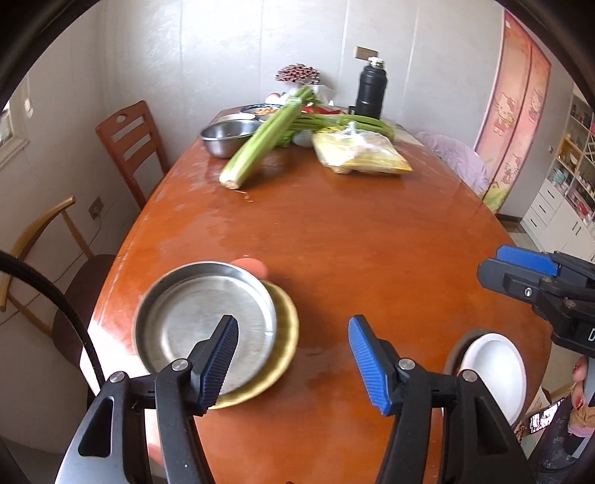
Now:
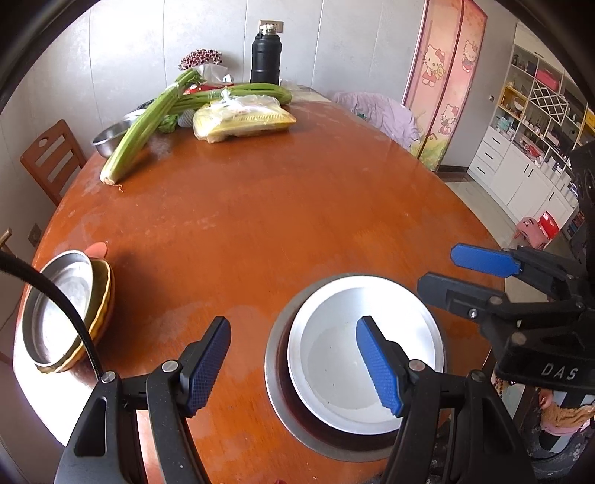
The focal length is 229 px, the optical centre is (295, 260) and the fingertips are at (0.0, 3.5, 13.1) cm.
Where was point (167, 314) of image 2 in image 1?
[339, 347]
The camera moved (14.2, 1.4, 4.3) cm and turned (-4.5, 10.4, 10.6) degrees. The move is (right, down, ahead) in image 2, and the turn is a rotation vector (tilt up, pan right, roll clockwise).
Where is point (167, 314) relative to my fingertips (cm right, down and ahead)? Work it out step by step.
In image 1: (339, 347)
Lens distortion: too large to triangulate
Depth ~ 19.3 cm
Right of the camera ~ -12.4 cm
Down from the camera ~ 5.3 cm
Offset = (right, down, depth) - fingertips = (-12.4, 5.3, 19.3) - (0.0, 3.5, 13.1) = (-12.4, 1.8, 6.2) cm
Between the fingers? no
